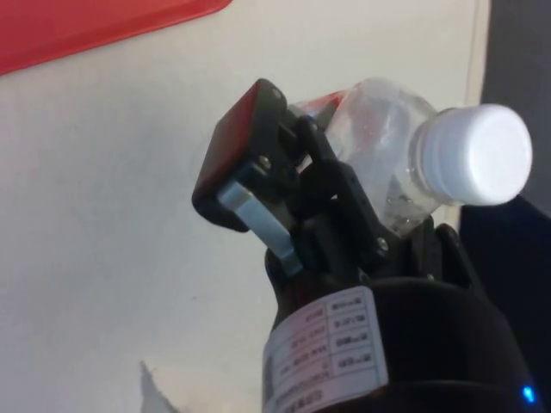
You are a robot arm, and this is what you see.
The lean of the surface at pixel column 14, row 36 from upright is 89 degrees.
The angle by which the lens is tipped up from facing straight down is 38 degrees.
